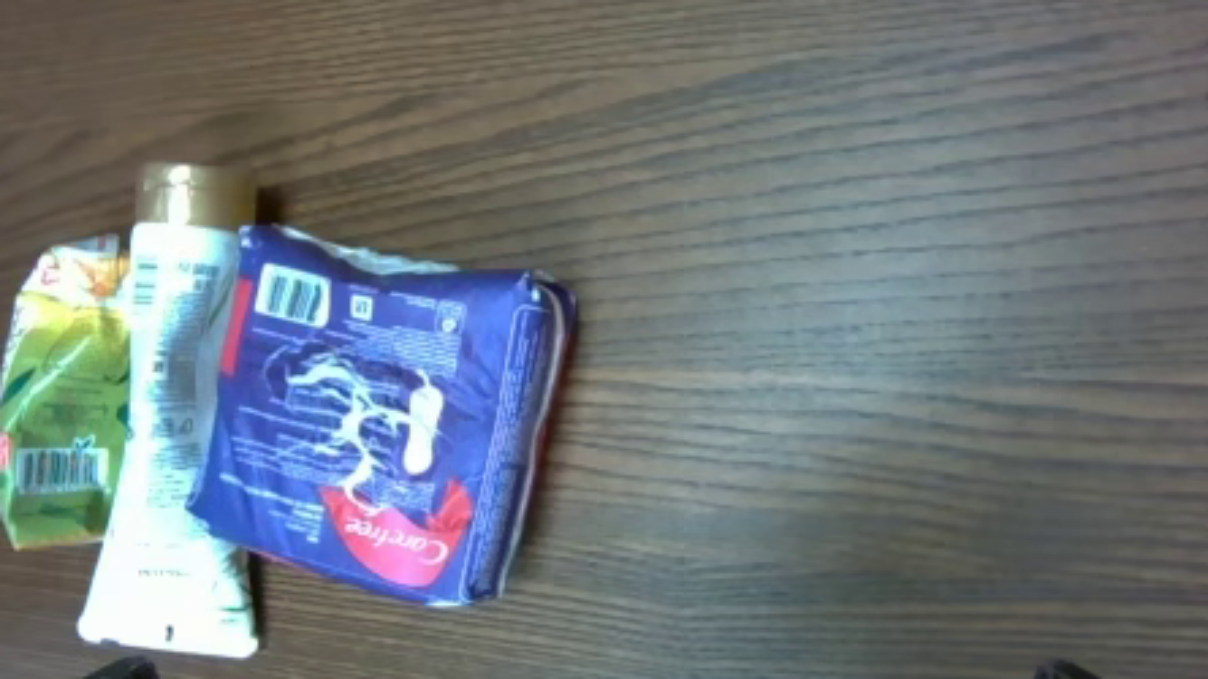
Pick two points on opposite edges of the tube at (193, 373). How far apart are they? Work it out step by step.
True span ≈ 20.7 cm
Edges: (166, 648), (214, 169)
Span in pixels = √((214 − 166)² + (648 − 169)²) = 481 px
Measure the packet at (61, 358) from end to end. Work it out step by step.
True span ≈ 13.0 cm
Edges: (61, 245), (61, 544)
Span in pixels = 544 − 245 = 299 px
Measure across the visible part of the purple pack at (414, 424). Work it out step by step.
True span ≈ 12.8 cm
Edges: (217, 385), (539, 450)
Span in pixels = √((539 − 217)² + (450 − 385)²) = 328 px
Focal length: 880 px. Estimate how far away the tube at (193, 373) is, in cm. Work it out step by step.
Distance = focal length × true span / span in pixels = 880 × 20.7 / 481 = 37.9 cm
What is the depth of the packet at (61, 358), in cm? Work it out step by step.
Distance = focal length × true span / span in pixels = 880 × 13.0 / 299 = 38.3 cm
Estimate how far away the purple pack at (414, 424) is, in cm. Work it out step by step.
Distance = focal length × true span / span in pixels = 880 × 12.8 / 328 = 34.3 cm
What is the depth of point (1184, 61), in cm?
30.2
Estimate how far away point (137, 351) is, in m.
0.36
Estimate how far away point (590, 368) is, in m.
0.36
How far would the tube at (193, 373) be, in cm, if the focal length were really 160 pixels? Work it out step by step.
Distance = focal length × true span / span in pixels = 160 × 20.7 / 481 = 6.9 cm
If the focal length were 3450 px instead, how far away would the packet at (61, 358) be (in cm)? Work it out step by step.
Distance = focal length × true span / span in pixels = 3450 × 13.0 / 299 = 150.0 cm
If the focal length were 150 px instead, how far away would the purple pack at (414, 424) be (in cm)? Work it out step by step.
Distance = focal length × true span / span in pixels = 150 × 12.8 / 328 = 5.9 cm
